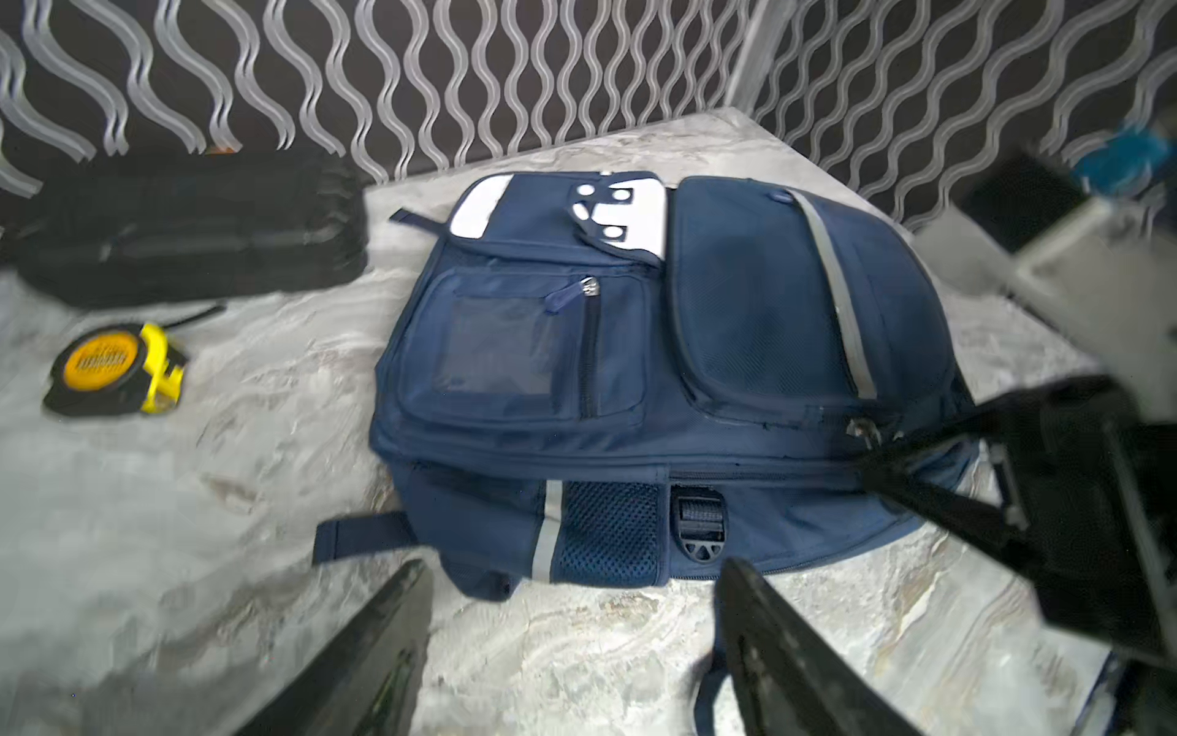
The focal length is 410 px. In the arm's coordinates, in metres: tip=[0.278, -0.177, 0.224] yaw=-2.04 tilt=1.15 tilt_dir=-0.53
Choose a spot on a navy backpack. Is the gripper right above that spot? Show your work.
Navy backpack: pixel (651, 361)
Going straight down, the gripper lands at: (535, 663)
Error right in the image ≈ 0.062 m
Error up in the image ≈ 0.152 m
Image right, in the arm's axes = (cos(yaw), sin(yaw)) = (cos(-2.04), sin(-2.04)) = (-0.452, -0.892)
Image up, in the arm's axes = (-sin(yaw), cos(yaw)) = (0.892, -0.452)
Move = error right * image right + error up * image up = 0.062 * (-0.452, -0.892) + 0.152 * (0.892, -0.452) = (0.108, -0.124) m
Goal = tip + move = (0.278, -0.177) + (0.108, -0.124) = (0.386, -0.301) m
Distance to move = sqrt(0.108^2 + (-0.124)^2) = 0.164 m
Lined up (within 0.02 m)? 0.164 >= 0.02, so no
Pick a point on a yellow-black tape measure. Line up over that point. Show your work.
Yellow-black tape measure: pixel (116, 371)
Going straight down, the gripper lands at: (535, 663)
Error right in the image ≈ -0.318 m
Error up in the image ≈ 0.157 m
Image right, in the arm's axes = (cos(yaw), sin(yaw)) = (cos(-2.04), sin(-2.04)) = (-0.452, -0.892)
Image up, in the arm's axes = (-sin(yaw), cos(yaw)) = (0.892, -0.452)
Move = error right * image right + error up * image up = -0.318 * (-0.452, -0.892) + 0.157 * (0.892, -0.452) = (0.284, 0.213) m
Goal = tip + move = (0.278, -0.177) + (0.284, 0.213) = (0.562, 0.036) m
Distance to move = sqrt(0.284^2 + 0.213^2) = 0.355 m
Lined up already (within 0.02 m)? 0.355 >= 0.02, so no
